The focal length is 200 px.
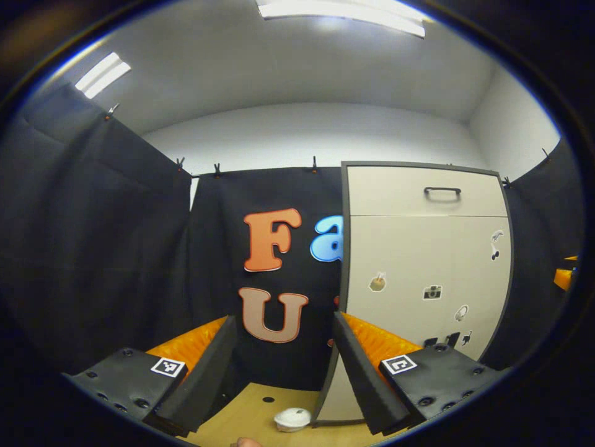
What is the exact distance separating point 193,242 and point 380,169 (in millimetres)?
855

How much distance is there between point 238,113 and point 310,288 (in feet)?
6.674

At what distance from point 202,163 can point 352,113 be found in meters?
1.565

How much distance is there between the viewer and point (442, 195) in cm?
44.7

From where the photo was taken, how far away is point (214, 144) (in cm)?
168.7

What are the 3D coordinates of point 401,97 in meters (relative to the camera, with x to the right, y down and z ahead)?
(1.145, -1.521, 1.484)

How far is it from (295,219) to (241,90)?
5.647ft

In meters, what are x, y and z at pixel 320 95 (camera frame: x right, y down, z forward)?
(0.273, -1.539, 1.699)

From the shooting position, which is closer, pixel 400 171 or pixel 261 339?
pixel 400 171

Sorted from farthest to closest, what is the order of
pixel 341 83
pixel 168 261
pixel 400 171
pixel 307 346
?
pixel 341 83, pixel 307 346, pixel 168 261, pixel 400 171

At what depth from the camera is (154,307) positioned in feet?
1.707

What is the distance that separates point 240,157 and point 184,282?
4.286 feet

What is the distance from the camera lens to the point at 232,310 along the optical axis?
850 mm

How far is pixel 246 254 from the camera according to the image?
0.880 m

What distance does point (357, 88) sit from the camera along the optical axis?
1512 millimetres

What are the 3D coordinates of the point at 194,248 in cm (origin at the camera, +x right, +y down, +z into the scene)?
(-48.9, 13.2, 84.5)

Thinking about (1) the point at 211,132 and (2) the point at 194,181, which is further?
(1) the point at 211,132

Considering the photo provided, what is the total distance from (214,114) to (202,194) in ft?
5.042

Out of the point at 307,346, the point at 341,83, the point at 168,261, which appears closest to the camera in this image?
the point at 168,261

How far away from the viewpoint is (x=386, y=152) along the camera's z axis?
1.583 m

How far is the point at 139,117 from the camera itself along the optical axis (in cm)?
142.4

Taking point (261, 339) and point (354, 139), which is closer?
point (261, 339)

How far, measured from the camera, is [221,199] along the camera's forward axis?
932mm
